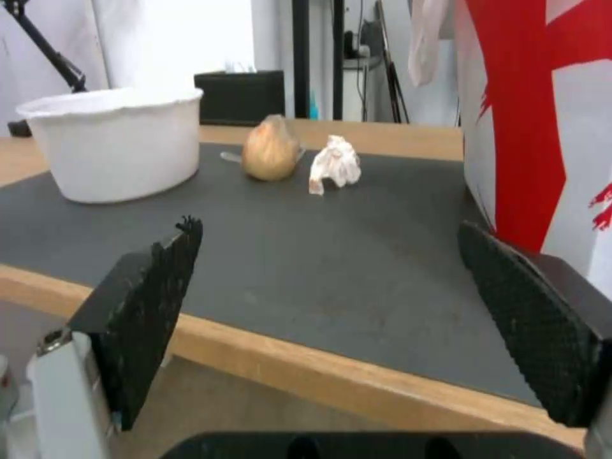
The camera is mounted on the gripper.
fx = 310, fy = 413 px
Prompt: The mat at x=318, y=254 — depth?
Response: 312 mm

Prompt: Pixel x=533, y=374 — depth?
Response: 85 mm

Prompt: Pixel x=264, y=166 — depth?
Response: 446 mm

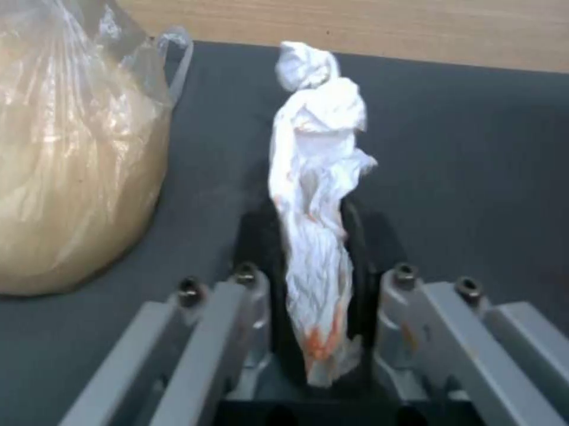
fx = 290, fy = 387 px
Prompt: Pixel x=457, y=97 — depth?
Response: 188 mm

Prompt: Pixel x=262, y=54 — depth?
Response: 190 mm

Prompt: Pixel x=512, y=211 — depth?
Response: 140 mm

